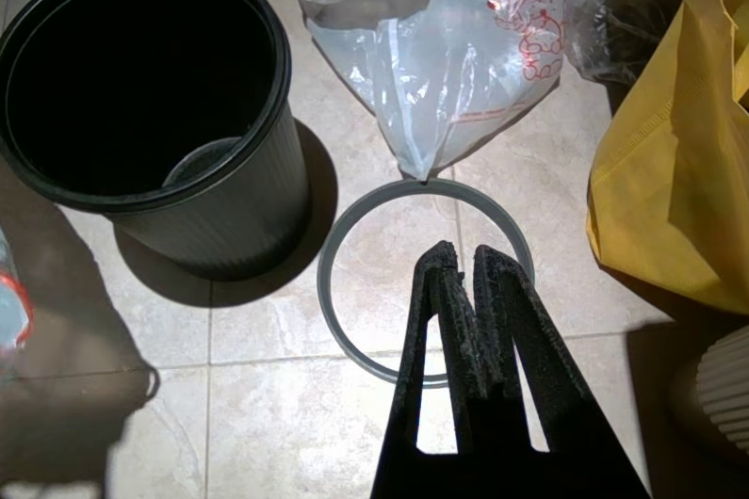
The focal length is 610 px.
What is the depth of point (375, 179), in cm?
75.7
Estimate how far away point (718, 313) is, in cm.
70.1
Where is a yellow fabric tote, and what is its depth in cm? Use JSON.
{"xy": [714, 183], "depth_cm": 51.6}
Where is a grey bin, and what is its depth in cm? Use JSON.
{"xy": [232, 201], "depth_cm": 58.2}
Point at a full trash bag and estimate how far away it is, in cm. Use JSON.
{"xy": [441, 50], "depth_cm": 73.7}
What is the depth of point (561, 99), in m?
0.799
